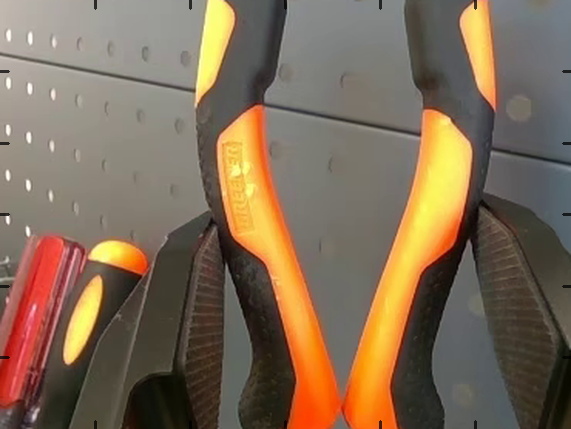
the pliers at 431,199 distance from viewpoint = 117mm.
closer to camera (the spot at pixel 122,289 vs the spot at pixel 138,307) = The spot at pixel 138,307.
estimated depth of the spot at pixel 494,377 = 155mm.
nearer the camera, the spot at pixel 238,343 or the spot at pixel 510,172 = The spot at pixel 510,172.
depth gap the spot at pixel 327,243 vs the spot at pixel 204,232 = 61mm.
